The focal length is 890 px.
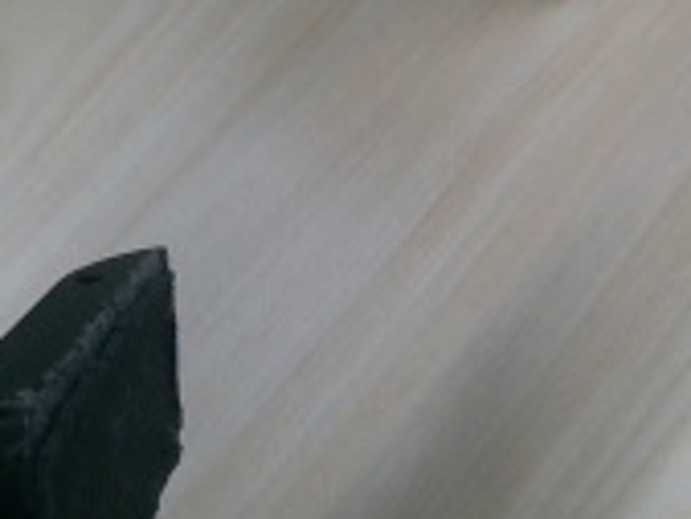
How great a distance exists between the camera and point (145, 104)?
19.4 cm

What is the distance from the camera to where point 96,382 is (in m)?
0.080

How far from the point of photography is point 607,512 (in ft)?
0.530

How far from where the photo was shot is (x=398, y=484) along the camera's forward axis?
16.4cm

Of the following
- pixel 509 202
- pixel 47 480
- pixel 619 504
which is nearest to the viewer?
pixel 47 480

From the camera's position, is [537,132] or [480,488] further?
[537,132]

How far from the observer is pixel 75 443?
2.96 inches

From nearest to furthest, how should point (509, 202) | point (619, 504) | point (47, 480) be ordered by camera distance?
point (47, 480)
point (619, 504)
point (509, 202)

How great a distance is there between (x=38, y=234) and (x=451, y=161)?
8.6 centimetres

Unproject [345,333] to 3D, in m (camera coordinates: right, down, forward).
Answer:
(0.000, 0.014, 0.175)

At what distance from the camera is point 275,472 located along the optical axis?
0.166 meters

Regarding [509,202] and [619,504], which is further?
[509,202]

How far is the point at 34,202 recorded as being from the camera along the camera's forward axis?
18.7 cm

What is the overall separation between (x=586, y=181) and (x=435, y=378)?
0.175 feet

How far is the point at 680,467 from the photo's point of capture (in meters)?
0.164

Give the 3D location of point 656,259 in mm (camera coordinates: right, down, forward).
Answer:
(64, 0, 178)

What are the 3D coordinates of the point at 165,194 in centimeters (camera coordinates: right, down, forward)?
(-3.7, -1.4, 18.6)

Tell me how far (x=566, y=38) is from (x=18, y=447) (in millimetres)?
161

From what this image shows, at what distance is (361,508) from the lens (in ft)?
0.535

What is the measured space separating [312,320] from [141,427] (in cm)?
8.8

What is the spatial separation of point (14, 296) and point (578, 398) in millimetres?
112

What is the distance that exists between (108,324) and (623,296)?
0.395ft
